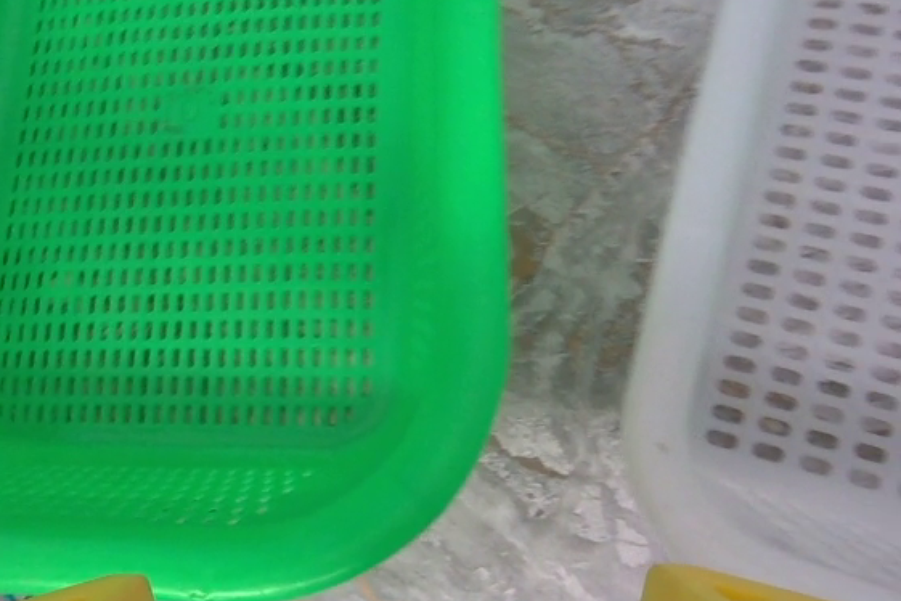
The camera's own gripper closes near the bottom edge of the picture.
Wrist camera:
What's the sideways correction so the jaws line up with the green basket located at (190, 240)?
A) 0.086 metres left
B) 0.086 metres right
A) 0.086 metres left
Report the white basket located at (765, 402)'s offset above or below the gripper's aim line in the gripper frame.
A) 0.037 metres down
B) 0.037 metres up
A) 0.037 metres down
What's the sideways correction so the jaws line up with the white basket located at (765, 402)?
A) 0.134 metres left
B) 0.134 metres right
B) 0.134 metres right
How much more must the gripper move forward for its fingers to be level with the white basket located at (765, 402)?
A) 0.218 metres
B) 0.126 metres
B) 0.126 metres
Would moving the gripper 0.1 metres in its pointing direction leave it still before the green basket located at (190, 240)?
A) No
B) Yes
B) Yes
